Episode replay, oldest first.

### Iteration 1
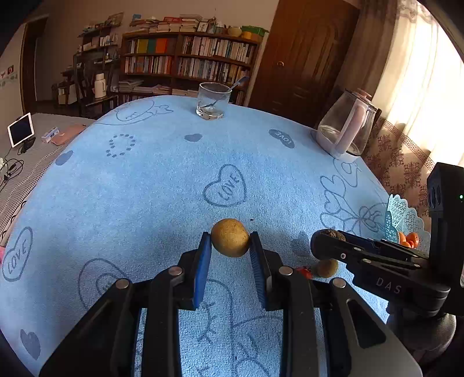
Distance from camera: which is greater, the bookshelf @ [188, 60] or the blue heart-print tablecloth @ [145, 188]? bookshelf

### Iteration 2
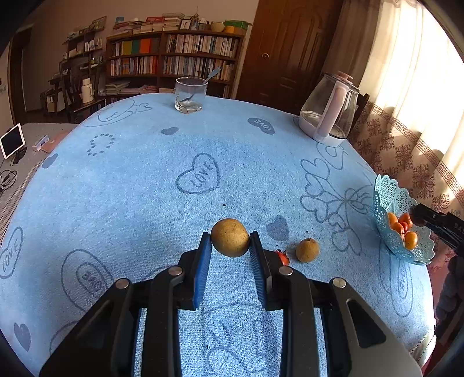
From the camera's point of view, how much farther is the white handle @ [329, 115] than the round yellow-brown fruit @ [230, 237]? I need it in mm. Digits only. 219
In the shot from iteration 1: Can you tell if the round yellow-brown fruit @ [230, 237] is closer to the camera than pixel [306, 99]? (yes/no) yes

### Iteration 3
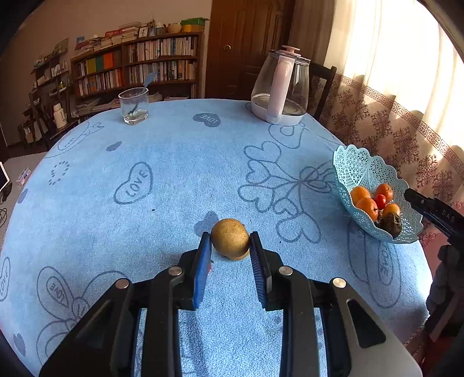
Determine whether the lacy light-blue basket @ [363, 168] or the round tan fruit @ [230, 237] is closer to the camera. round tan fruit
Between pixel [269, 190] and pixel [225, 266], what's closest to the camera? pixel [225, 266]
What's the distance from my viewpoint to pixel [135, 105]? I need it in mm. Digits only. 337

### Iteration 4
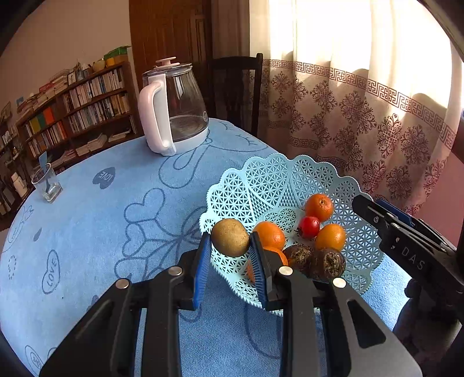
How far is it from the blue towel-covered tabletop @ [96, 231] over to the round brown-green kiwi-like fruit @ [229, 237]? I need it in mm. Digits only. 244
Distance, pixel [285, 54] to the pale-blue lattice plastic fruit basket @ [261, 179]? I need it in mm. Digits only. 934
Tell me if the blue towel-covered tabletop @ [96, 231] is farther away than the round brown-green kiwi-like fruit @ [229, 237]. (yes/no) yes
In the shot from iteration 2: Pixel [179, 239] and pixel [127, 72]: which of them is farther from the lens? pixel [127, 72]
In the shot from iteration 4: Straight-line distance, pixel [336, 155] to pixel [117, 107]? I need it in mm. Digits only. 1843
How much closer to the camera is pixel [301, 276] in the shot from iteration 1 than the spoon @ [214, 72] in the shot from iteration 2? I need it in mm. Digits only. 248
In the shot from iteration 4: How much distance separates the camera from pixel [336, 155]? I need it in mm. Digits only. 699
